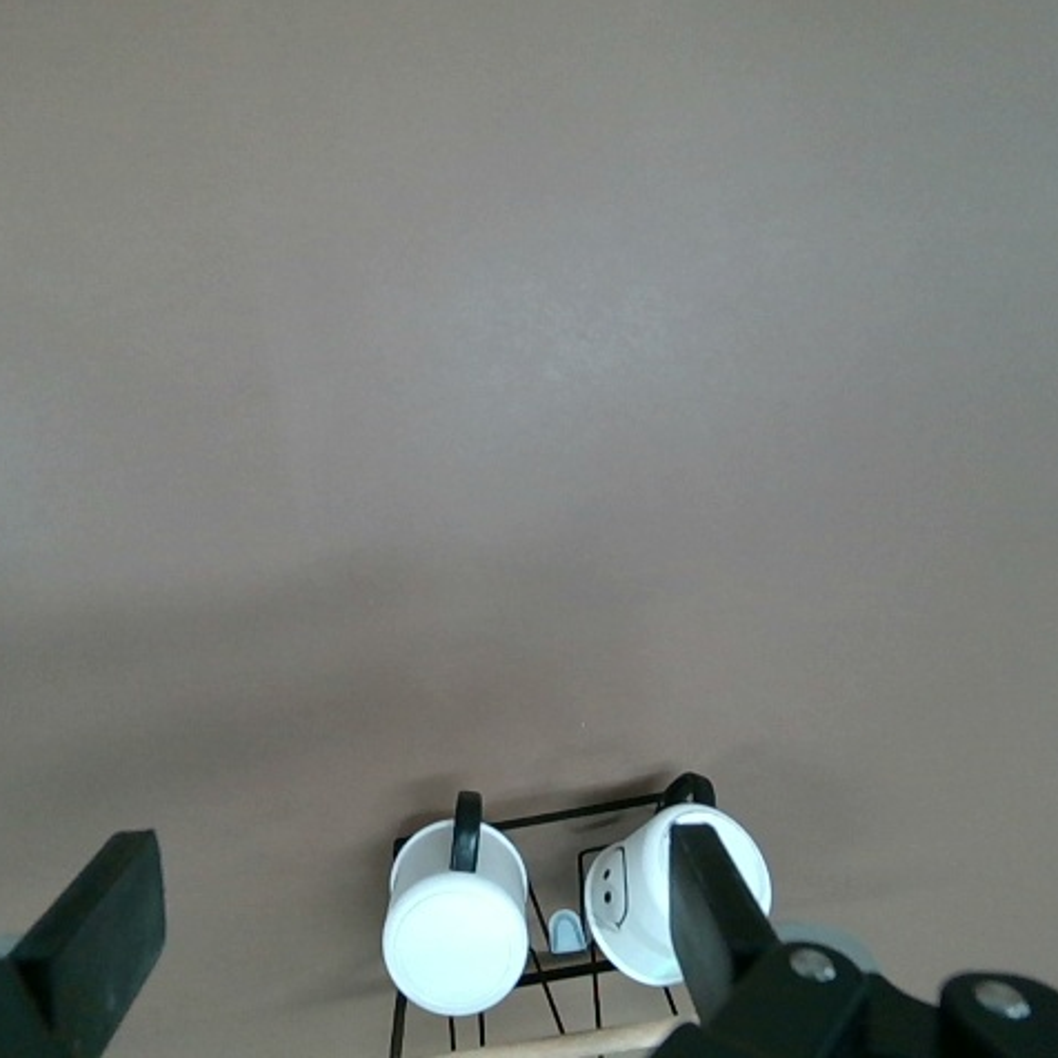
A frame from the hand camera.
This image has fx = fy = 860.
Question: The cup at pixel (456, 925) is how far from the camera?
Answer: 51.7 cm

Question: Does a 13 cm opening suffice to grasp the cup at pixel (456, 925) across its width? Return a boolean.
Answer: true

